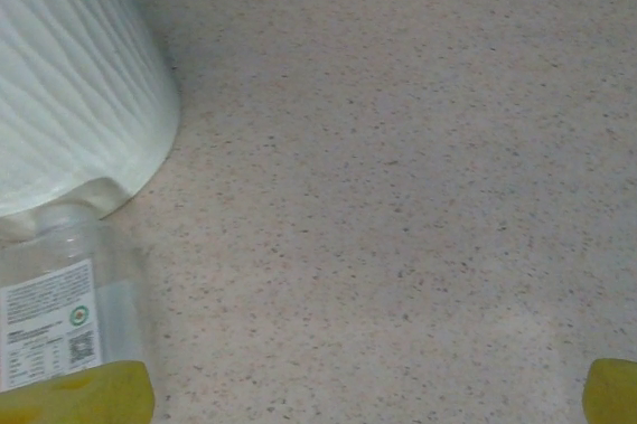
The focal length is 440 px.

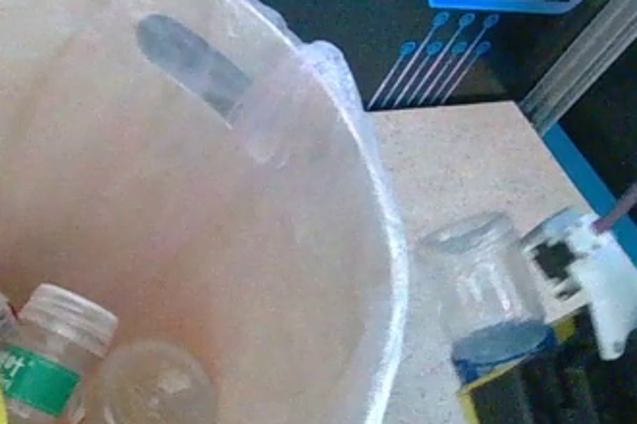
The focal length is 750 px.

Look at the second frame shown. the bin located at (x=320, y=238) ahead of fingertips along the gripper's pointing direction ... 160 millimetres
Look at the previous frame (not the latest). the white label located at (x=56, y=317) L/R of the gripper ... Left
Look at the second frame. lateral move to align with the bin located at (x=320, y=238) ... Left by 18 millimetres
